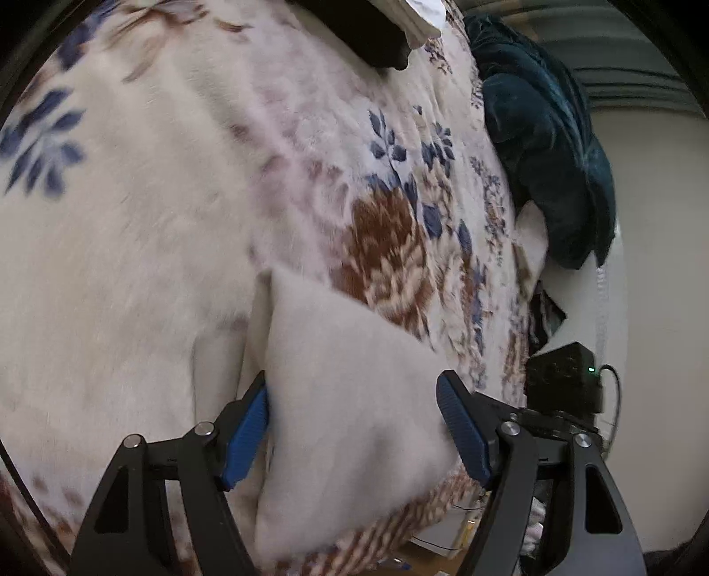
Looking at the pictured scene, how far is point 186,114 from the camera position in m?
0.104

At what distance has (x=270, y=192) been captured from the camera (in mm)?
153

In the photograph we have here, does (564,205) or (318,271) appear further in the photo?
(564,205)

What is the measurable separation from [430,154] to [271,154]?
0.245 metres

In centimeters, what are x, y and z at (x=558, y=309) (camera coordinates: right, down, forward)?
(85.5, 4.6, 94.7)

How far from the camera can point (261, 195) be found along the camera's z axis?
0.148 metres

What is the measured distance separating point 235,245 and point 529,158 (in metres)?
0.787

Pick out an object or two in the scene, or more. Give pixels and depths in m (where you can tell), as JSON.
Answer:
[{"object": "folded beige cloth", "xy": [349, 398]}, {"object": "flowery blanket", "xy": [177, 221], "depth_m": 0.111}]

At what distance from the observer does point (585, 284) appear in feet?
2.867

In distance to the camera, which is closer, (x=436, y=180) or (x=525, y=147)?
(x=436, y=180)

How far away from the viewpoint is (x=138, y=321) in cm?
9.6

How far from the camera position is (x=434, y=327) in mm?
312

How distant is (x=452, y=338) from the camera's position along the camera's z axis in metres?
0.357

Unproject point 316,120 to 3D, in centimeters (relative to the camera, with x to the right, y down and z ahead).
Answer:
(-3.5, -14.1, 17.7)

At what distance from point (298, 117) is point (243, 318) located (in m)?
0.149

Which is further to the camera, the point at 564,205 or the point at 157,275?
the point at 564,205

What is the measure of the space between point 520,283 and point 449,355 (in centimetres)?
54.2

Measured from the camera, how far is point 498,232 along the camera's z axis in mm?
554
